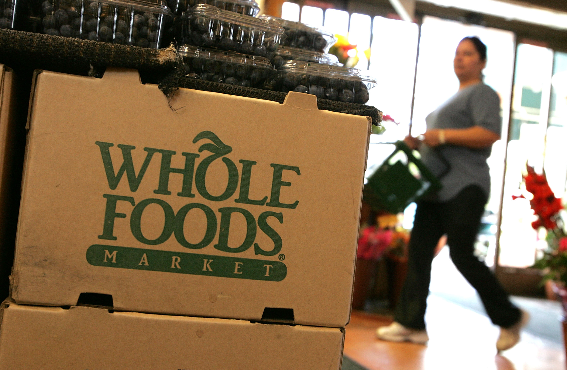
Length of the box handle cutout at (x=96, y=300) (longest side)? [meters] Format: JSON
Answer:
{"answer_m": 0.040}
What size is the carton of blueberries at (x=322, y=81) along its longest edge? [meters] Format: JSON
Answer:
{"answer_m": 0.131}
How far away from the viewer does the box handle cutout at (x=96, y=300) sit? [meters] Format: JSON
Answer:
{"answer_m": 0.923}
